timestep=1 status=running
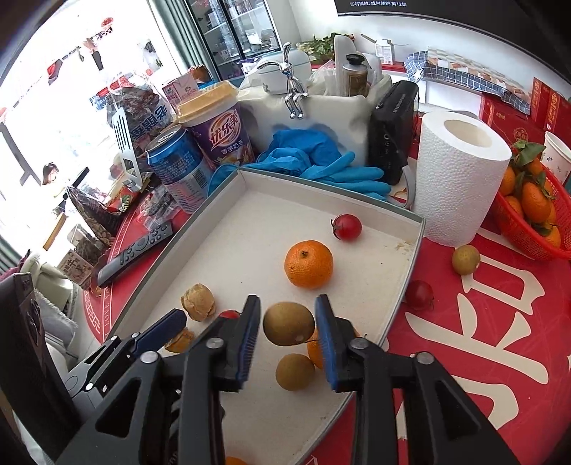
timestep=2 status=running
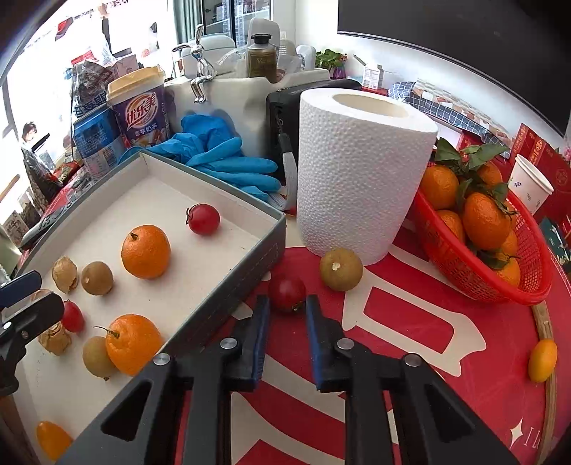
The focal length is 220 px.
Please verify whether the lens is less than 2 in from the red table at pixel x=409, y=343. No.
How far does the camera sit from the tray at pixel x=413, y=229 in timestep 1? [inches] 6.3 in.
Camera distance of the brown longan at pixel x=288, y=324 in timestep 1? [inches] 4.0 in.
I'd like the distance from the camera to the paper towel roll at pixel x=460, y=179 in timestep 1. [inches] 4.4 in.
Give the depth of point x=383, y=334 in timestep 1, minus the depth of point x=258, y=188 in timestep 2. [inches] -2.5 in.
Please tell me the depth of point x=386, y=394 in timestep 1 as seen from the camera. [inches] 2.0 in.
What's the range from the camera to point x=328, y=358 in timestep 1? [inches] 2.9 in.
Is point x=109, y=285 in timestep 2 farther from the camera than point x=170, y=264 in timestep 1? No.
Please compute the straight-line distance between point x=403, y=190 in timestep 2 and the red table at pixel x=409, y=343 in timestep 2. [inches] 3.6 in.
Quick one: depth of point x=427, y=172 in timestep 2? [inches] 5.1 in.
